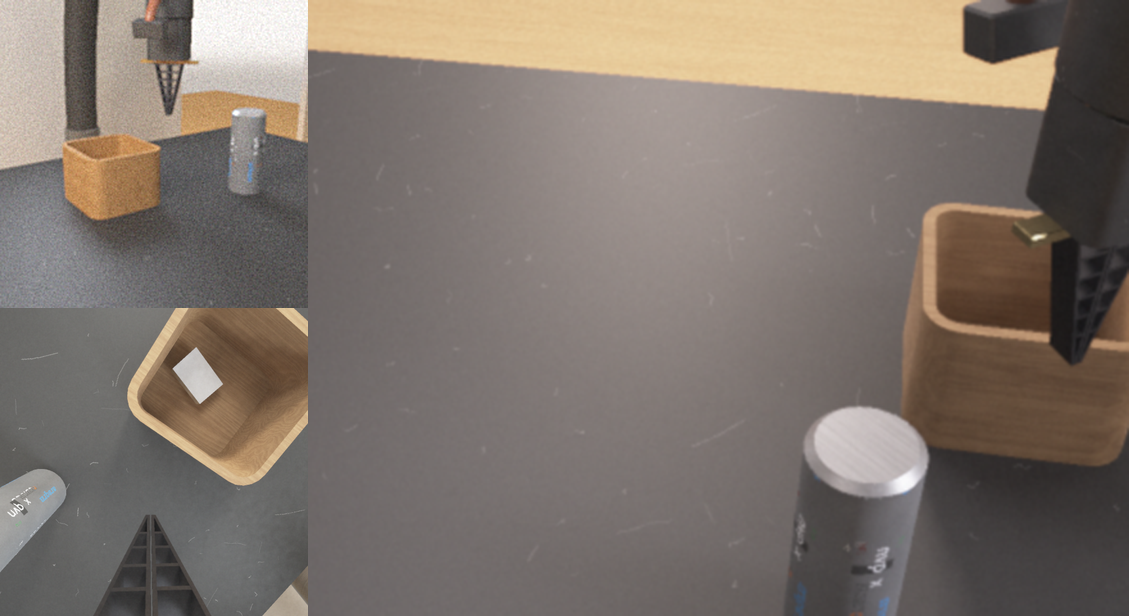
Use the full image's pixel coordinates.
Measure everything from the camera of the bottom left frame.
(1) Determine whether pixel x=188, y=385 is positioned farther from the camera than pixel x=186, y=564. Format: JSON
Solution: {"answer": false}
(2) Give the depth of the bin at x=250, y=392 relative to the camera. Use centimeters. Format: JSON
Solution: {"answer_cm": 23.3}
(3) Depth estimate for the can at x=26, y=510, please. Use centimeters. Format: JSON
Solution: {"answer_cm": 17.6}
